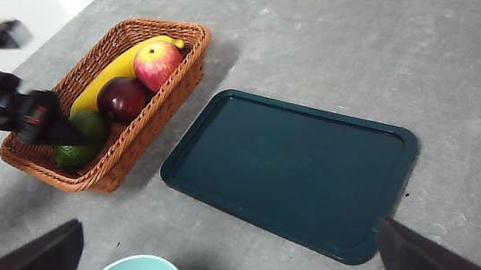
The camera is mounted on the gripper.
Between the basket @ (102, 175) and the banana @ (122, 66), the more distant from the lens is the banana.
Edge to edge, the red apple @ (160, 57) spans 67 mm.
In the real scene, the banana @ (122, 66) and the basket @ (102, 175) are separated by 197 mm, point to point.
